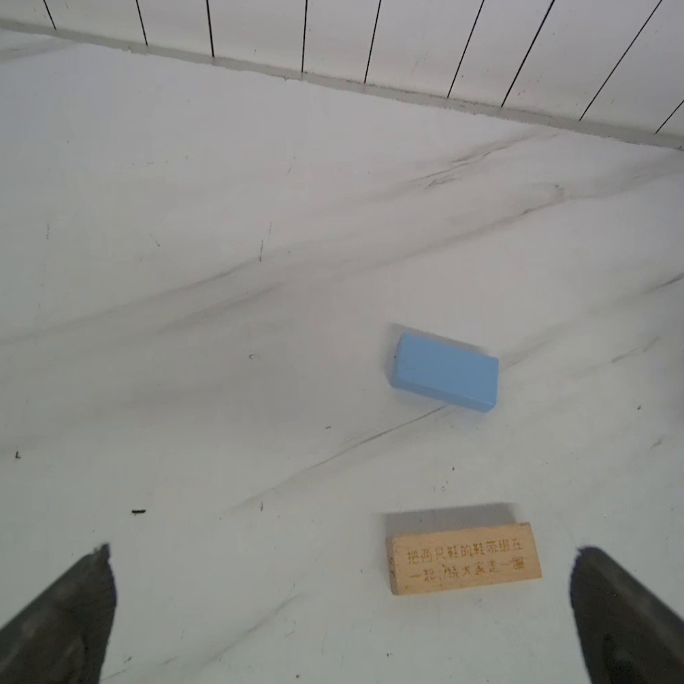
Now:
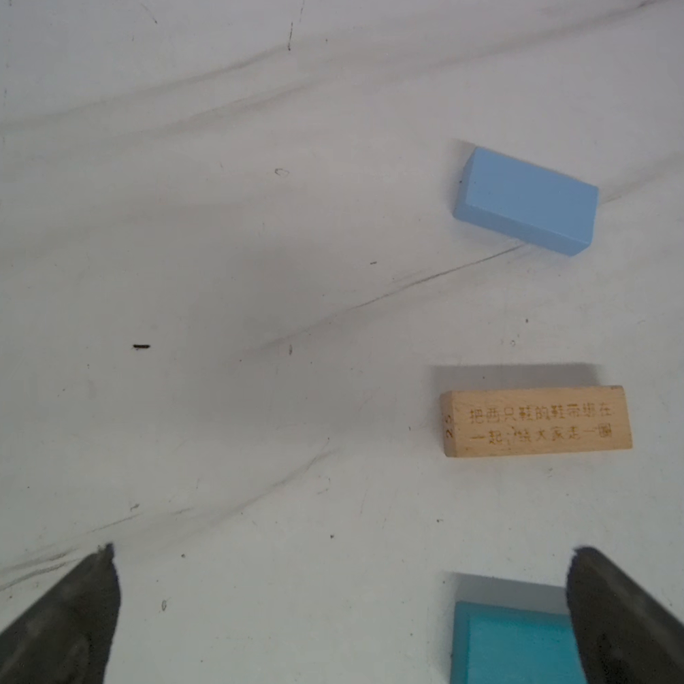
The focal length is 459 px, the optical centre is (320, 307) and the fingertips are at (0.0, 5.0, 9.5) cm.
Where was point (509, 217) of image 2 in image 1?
[430, 386]
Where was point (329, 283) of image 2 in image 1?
[293, 447]
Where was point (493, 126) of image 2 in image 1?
[418, 310]
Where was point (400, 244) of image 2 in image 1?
[349, 410]
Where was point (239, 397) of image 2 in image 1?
[219, 552]
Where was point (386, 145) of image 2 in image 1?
[335, 330]
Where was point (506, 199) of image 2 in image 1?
[428, 372]
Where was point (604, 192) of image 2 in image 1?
[504, 361]
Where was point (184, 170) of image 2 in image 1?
[177, 360]
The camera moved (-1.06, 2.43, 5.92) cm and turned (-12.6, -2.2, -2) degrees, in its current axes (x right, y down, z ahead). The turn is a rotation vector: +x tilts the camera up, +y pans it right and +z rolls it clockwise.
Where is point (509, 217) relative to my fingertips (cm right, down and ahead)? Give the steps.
In image 1: (430, 386)
Lens distortion: small, but non-square pixels can throw off triangulation
Depth by eye ~ 20.3 cm
Right of the camera ~ 8.3 cm
Down from the camera ~ -3.7 cm
From the fingertips = (right, down, depth) - fingertips = (8.3, -3.7, 20.3) - (0.0, 5.0, 9.5) = (8.3, -8.7, 10.8) cm
Would the fingertips close on that exact spot? no
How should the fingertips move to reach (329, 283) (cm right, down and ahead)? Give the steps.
In image 1: (293, 447)
Lens distortion: small, but non-square pixels can throw off triangulation
Depth by eye ~ 19.9 cm
Right of the camera = (x - centre x) * depth / focal length = (329 - 320) * 19.9 / 459 = 0.4 cm
Down from the camera = (y - centre y) * depth / focal length = (283 - 307) * 19.9 / 459 = -1.0 cm
From the fingertips = (right, down, depth) - fingertips = (0.4, -1.0, 19.9) - (0.0, 5.0, 9.5) = (0.4, -6.0, 10.4) cm
Would the fingertips close on that exact spot? no
